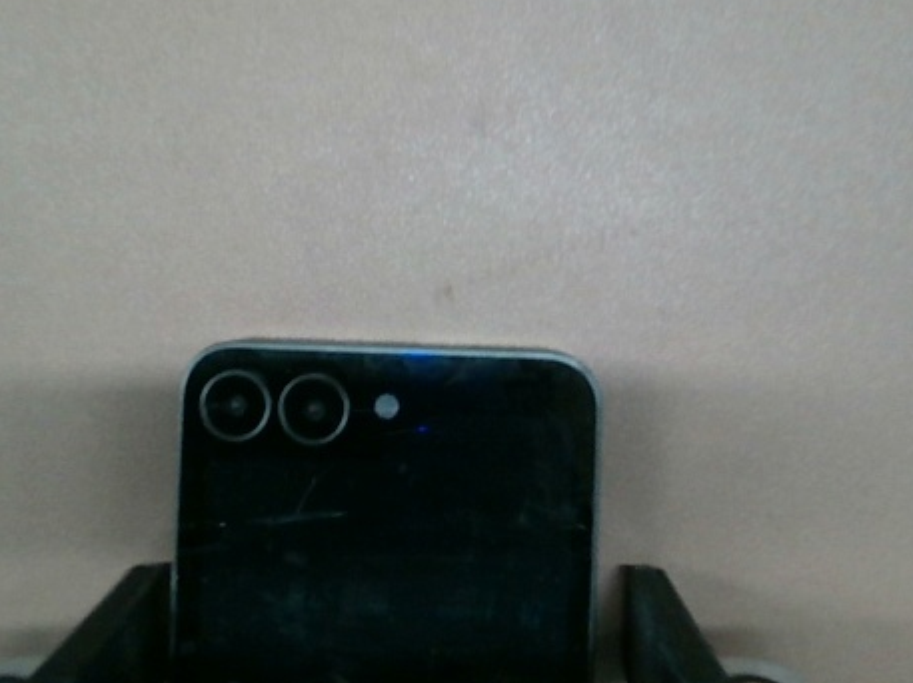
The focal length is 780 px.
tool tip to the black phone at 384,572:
3.7 cm.
